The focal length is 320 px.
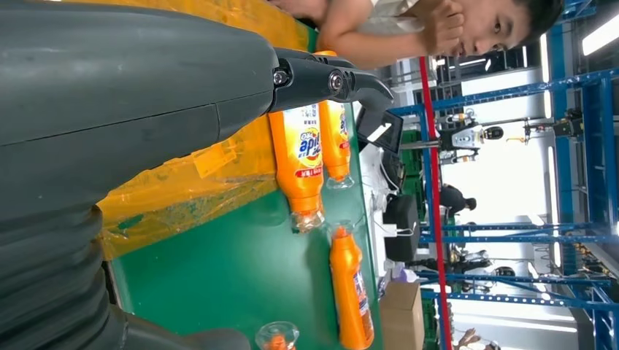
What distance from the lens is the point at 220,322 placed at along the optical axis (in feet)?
1.300

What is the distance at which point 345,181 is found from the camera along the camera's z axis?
2.310ft
